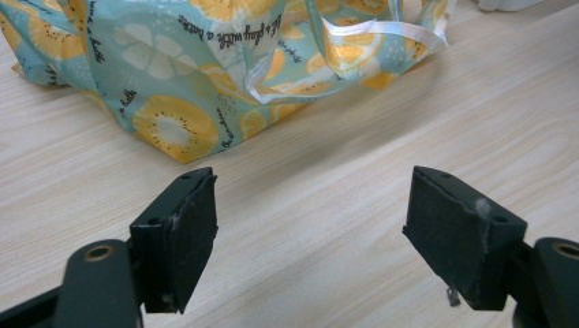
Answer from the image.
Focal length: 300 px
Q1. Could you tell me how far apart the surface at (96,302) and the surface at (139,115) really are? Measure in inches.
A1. About 4.9 in.

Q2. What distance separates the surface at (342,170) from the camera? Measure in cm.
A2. 17.2 cm.

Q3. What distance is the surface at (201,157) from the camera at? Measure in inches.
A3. It's about 7.0 in away.

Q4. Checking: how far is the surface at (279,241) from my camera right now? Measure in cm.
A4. Somewhere near 14.8 cm.

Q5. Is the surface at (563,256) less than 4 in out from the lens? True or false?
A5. true

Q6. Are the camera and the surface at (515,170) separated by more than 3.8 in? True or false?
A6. true

